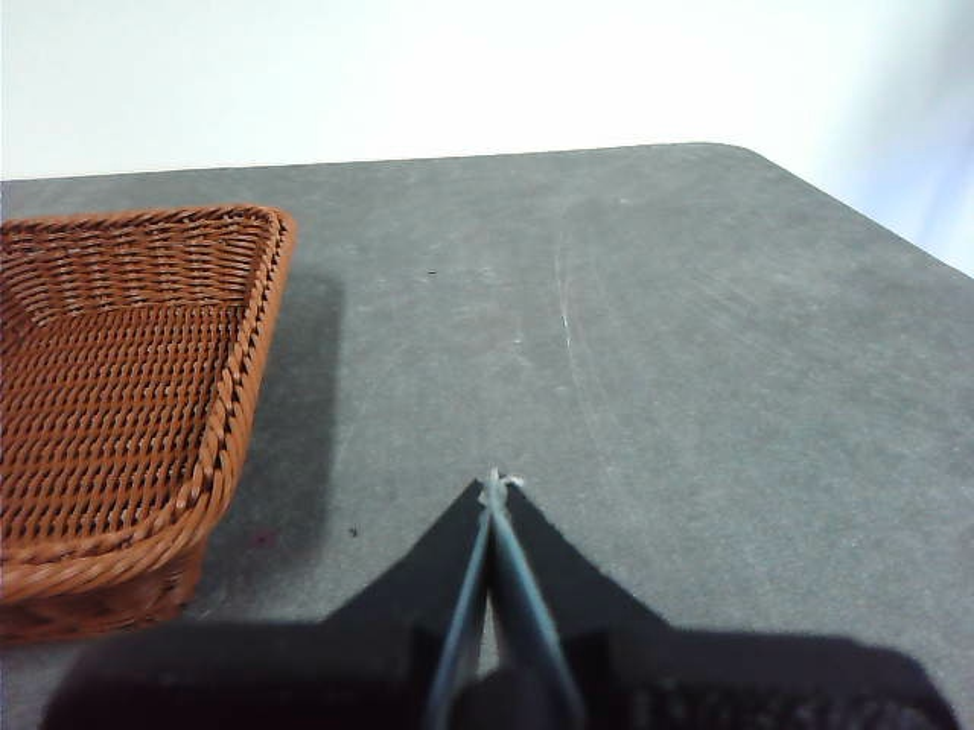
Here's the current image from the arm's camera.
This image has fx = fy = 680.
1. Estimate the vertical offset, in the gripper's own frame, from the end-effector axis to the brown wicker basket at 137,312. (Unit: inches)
down 2.0
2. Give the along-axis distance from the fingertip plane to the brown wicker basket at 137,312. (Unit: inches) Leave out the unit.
11.2
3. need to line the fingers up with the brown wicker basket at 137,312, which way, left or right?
left
